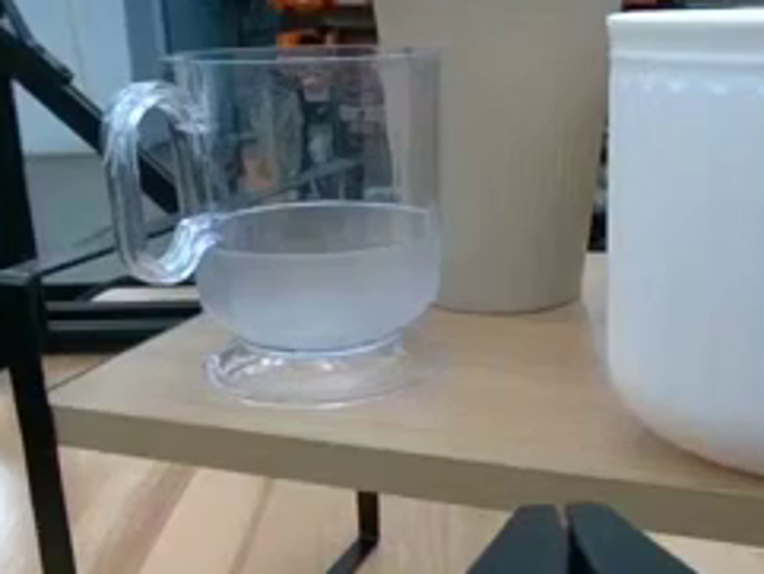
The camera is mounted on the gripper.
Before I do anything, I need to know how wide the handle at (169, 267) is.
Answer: 2.1 centimeters
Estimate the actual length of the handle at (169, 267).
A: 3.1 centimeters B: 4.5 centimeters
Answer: B
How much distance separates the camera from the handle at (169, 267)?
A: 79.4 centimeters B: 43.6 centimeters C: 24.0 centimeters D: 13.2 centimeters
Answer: C
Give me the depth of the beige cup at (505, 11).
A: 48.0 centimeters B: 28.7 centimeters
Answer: B
